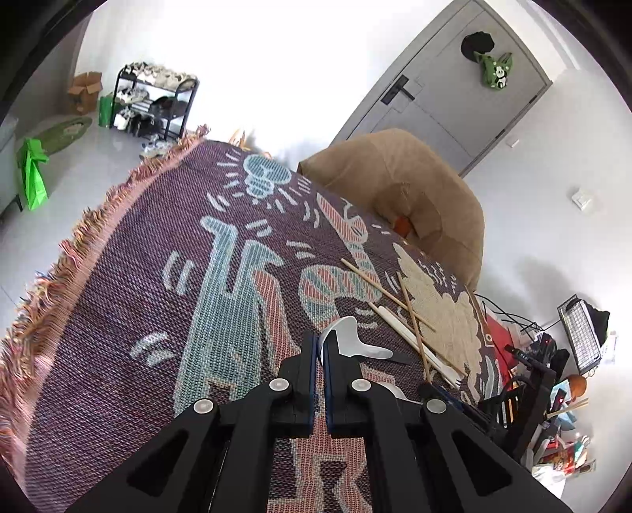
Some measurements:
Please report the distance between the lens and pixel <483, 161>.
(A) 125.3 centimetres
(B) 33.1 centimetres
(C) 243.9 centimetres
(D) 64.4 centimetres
A

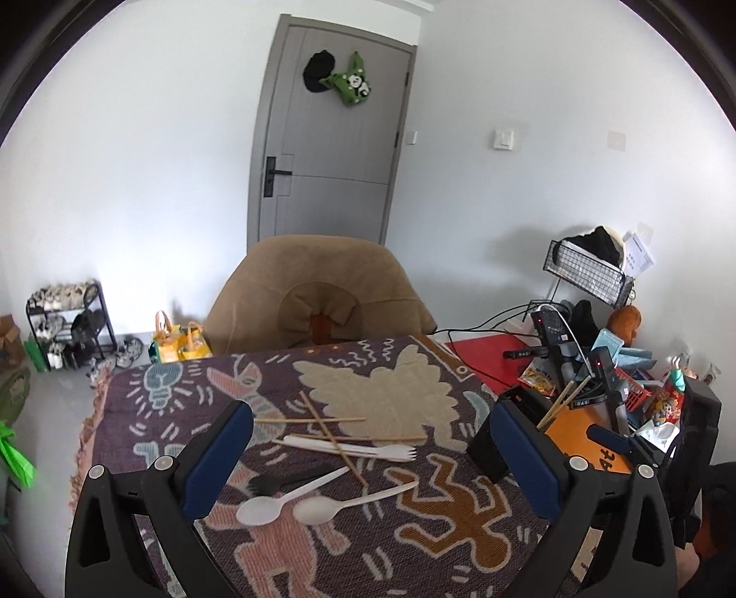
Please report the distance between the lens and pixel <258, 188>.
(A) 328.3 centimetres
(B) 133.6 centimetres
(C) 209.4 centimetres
B

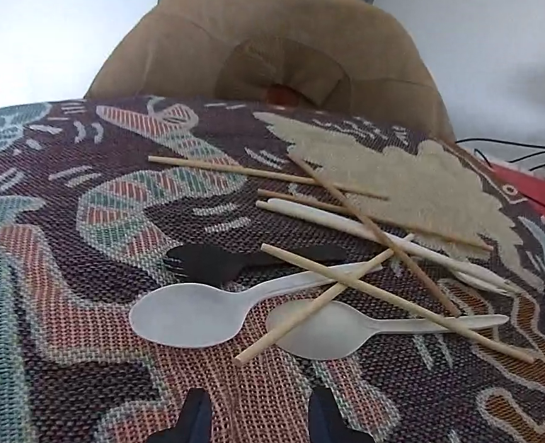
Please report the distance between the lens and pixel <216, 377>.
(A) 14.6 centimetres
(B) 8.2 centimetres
A

